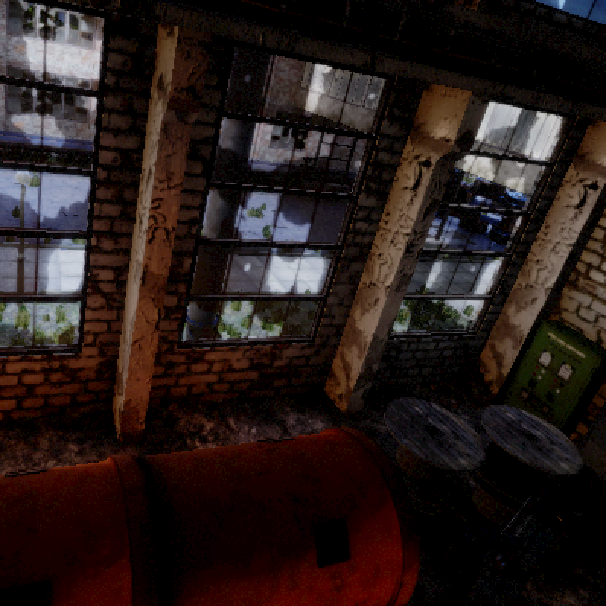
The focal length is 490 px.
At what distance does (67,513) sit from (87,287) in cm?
368

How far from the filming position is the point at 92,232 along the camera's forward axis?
6773 mm

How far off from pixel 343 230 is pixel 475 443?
407 cm

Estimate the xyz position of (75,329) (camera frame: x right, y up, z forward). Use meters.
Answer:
(-5.45, -0.64, 11.07)

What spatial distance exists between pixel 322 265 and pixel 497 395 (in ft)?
26.9

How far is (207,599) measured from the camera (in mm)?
4746

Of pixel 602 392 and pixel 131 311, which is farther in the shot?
pixel 602 392

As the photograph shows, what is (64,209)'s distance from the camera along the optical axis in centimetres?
1734

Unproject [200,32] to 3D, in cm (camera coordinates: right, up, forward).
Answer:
(-117, 308, 518)

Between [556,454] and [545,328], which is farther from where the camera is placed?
[545,328]

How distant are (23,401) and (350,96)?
26.5m

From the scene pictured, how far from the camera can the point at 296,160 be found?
29.6m

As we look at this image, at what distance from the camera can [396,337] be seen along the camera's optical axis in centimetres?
1114

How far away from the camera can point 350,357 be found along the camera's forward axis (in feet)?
33.0

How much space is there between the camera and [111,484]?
488 cm

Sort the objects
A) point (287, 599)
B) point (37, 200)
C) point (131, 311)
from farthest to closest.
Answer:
point (37, 200)
point (131, 311)
point (287, 599)

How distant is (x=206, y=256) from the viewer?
910cm

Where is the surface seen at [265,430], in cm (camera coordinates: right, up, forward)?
(-75, -233, 928)

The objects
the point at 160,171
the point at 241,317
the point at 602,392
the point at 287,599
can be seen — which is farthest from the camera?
the point at 241,317

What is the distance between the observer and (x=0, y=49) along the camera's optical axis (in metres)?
19.4

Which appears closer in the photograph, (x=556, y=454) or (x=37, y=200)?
(x=556, y=454)

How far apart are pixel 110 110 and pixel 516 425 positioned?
843 centimetres

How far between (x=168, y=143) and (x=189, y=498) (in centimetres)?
412
